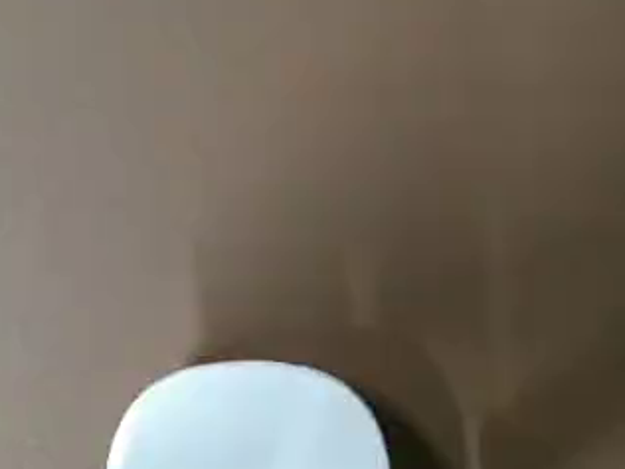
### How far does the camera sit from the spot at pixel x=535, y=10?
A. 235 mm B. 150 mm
B

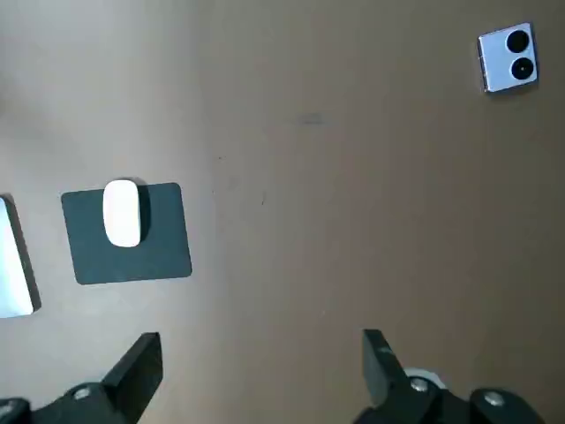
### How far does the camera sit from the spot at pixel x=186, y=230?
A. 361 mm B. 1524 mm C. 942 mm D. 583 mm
D

